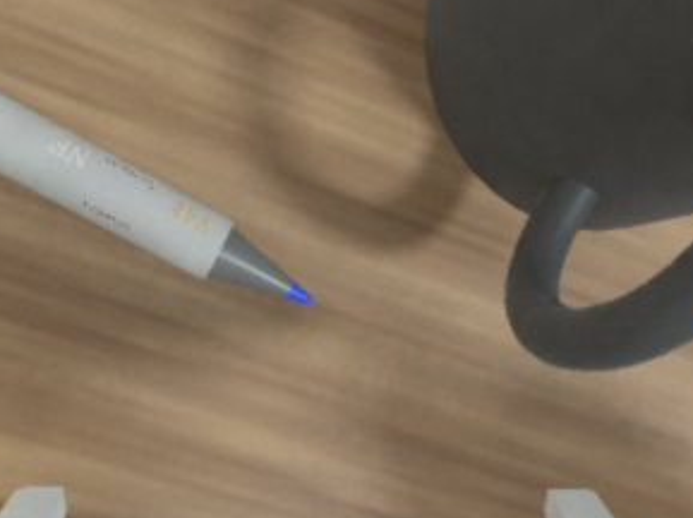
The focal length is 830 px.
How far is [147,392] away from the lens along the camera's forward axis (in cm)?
17.0

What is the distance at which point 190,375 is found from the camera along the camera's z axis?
6.77 inches

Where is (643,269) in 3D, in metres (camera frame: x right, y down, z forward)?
(0.069, 0.003, 0.198)

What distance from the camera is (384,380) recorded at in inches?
7.15

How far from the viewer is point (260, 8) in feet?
0.596

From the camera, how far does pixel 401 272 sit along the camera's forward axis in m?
0.184

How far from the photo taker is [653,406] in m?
0.196

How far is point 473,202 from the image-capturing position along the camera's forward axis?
18.9 centimetres

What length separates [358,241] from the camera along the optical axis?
18.3 cm

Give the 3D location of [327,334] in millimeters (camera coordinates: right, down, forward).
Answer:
(-4, 17, 179)

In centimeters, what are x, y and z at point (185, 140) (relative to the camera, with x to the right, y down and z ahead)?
(-3.3, -2.4, 17.6)

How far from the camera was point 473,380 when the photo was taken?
0.186m
